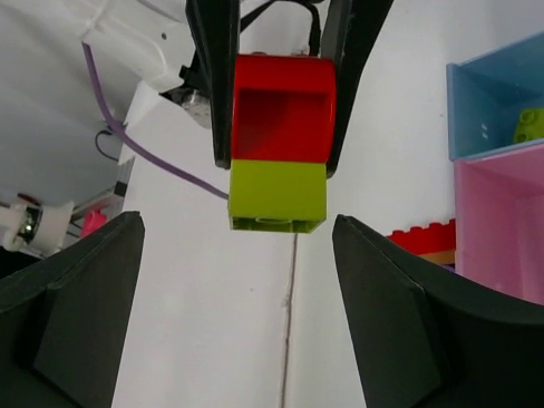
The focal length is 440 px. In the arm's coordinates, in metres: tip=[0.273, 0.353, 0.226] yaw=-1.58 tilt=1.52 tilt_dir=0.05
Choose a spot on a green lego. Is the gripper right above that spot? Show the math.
Green lego: pixel (275, 195)
Spot straight below the gripper: (253, 233)
Offset right in the picture: about 0.017 m
Offset up in the picture: about 0.005 m
Picture right, in the arm's axes = (cos(yaw), sin(yaw)) = (cos(-1.58), sin(-1.58)) = (-0.009, -1.000)
Picture up, in the arm's axes = (-sin(yaw), cos(yaw)) = (1.000, -0.009)
Move = offset right * picture right + offset up * picture up = 0.017 * (-0.009, -1.000) + 0.005 * (1.000, -0.009) = (0.005, -0.017) m
Target = tip + move = (0.273, 0.353) + (0.005, -0.017) = (0.278, 0.336) m
Distance to move = sqrt(0.005^2 + (-0.017)^2) = 0.018 m
Lined up (within 0.02 m)? 0.018 < 0.02, so yes
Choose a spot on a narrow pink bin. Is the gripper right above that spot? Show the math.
Narrow pink bin: pixel (523, 201)
Spot straight below the gripper: (253, 233)
Offset right in the picture: about 0.033 m
Offset up in the picture: about 0.084 m
Picture right, in the arm's axes = (cos(yaw), sin(yaw)) = (cos(-1.58), sin(-1.58)) = (-0.009, -1.000)
Picture up, in the arm's axes = (-sin(yaw), cos(yaw)) = (1.000, -0.009)
Move = offset right * picture right + offset up * picture up = 0.033 * (-0.009, -1.000) + 0.084 * (1.000, -0.009) = (0.084, -0.034) m
Target = tip + move = (0.273, 0.353) + (0.084, -0.034) = (0.357, 0.319) m
Distance to move = sqrt(0.084^2 + (-0.034)^2) = 0.091 m
Lined up (within 0.02 m)? 0.091 >= 0.02, so no
